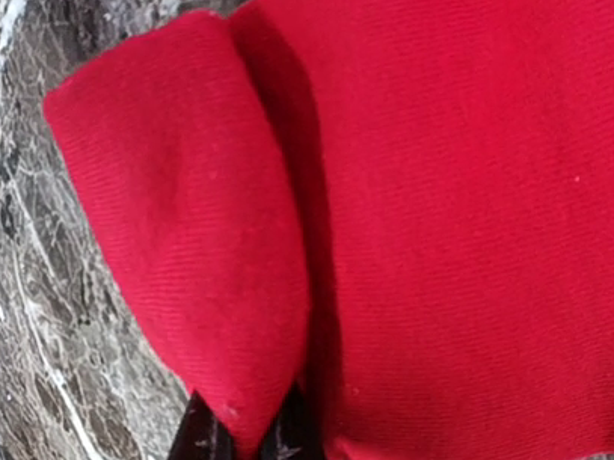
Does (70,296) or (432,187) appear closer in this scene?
(432,187)

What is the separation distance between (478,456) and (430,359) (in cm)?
1.7

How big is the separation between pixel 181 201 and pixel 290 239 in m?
0.016

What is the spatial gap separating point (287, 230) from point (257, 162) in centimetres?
1.0

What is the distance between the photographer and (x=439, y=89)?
2.60 inches

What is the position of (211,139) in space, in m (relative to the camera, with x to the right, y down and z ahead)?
(-0.013, -0.012, 0.069)

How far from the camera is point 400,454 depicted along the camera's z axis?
0.077m

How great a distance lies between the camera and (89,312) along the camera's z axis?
119 millimetres

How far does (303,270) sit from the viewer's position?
7.5 cm

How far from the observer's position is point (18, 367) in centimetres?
14.3

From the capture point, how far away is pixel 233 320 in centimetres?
7.1

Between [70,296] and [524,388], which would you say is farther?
[70,296]

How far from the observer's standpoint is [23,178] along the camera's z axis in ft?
0.406

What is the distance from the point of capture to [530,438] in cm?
6.7

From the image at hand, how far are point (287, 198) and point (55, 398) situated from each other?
0.109 m

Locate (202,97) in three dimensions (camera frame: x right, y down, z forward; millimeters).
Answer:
(-14, -19, 70)

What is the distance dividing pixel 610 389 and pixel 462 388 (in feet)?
0.071

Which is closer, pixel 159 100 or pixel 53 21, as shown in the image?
pixel 159 100

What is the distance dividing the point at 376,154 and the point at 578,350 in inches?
1.54

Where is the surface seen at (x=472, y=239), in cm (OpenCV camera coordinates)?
(2.2, 0.1, 6.7)

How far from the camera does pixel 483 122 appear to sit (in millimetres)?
64
